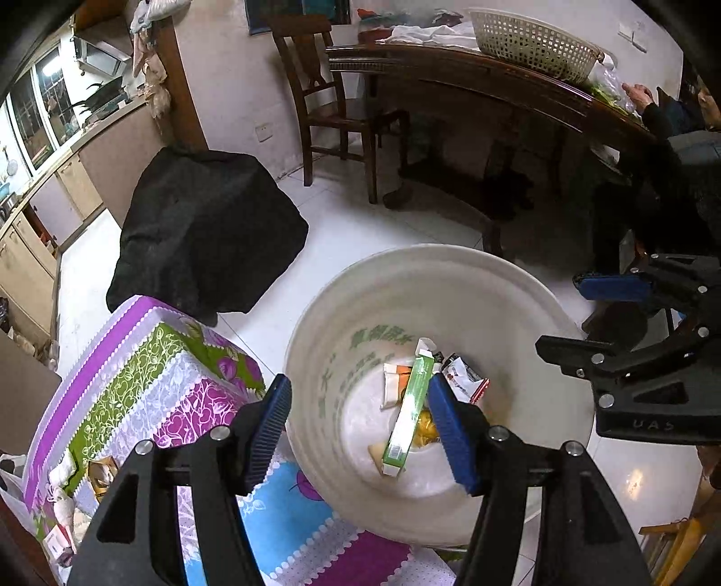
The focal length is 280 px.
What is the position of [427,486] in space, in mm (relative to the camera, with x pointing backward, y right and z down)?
(-297, 88, 234)

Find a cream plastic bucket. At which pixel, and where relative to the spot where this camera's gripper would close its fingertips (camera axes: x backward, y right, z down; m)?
[532,311], offset (-0.092, 0.162, -0.030)

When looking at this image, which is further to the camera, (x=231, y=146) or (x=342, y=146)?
(x=342, y=146)

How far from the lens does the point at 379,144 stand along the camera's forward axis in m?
1.594

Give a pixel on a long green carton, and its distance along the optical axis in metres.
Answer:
(408,416), 0.308 metres

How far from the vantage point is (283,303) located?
94.9 centimetres

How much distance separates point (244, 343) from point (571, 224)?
5.388 ft

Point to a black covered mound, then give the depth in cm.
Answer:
(203,233), 81.3 cm

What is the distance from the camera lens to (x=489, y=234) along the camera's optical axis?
3.037 ft

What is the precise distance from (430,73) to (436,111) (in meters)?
0.208

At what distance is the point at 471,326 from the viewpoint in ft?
0.991

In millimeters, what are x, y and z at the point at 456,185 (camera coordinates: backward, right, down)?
(-962, 378, -474)

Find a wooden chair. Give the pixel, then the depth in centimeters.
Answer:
(334,104), 112.3 centimeters

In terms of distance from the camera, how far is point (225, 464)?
0.061 m

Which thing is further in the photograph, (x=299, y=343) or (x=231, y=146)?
(x=231, y=146)

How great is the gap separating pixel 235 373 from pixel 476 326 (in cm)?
35.0

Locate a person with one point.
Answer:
[666,149]

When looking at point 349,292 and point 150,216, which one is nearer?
point 349,292

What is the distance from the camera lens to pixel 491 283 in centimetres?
24.3

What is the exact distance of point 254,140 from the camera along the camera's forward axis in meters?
1.162

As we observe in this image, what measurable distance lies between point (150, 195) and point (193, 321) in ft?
3.153

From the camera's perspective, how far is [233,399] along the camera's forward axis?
247 mm
